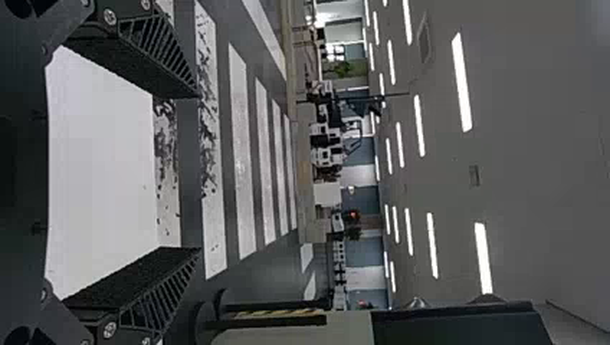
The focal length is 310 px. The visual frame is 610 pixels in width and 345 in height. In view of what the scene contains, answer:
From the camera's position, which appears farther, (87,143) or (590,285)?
(590,285)

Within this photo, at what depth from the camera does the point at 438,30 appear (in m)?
4.80

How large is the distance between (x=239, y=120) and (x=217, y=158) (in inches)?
31.03

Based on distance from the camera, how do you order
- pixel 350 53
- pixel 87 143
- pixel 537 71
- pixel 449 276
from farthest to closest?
pixel 350 53 → pixel 449 276 → pixel 537 71 → pixel 87 143

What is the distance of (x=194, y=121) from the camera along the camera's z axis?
238.8cm

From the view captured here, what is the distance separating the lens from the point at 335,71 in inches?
531.52

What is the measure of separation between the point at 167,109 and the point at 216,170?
0.79 meters

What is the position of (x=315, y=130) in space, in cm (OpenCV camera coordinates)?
(17.4, -122.2, 930.3)

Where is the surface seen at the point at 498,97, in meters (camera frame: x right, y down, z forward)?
(1.922, -0.758, 3.163)

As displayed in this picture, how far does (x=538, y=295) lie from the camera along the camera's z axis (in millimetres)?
2726

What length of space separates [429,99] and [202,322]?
5091mm

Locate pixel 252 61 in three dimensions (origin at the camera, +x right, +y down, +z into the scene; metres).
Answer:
(-0.761, -1.462, 4.135)

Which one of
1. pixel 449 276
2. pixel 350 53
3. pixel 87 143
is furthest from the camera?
pixel 350 53

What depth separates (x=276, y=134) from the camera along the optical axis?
525.0cm

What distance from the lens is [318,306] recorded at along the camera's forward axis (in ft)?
8.21

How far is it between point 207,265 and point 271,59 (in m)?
3.93

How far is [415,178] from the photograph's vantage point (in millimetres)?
7283

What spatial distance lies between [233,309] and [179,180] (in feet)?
3.88

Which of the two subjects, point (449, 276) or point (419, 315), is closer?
point (419, 315)

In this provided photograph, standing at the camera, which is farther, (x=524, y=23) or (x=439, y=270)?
(x=439, y=270)

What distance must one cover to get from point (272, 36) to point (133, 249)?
5.62 meters

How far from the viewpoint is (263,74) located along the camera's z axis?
467.9 cm

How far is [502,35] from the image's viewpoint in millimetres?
2971
